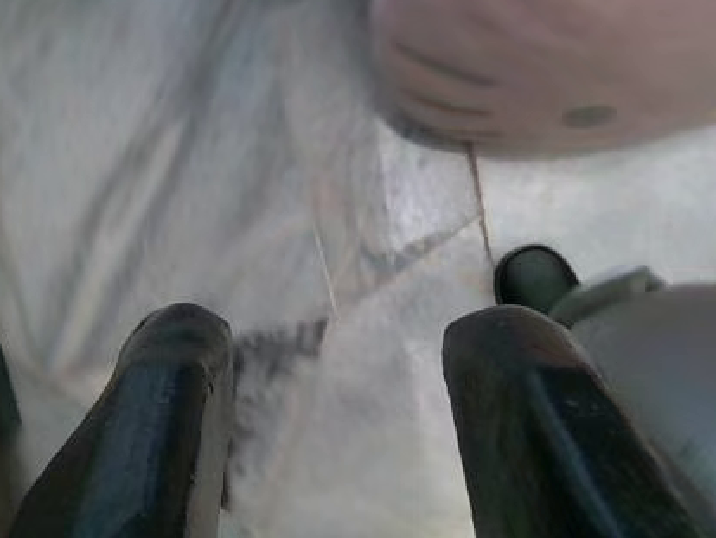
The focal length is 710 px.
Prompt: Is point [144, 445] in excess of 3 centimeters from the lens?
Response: Yes.

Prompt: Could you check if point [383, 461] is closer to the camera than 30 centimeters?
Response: No.

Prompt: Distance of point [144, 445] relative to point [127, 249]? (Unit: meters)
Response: ~0.599 meters.

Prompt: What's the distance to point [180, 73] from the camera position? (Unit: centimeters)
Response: ~61.8 centimeters.

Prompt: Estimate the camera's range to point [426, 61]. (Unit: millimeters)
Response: ~428 millimeters.

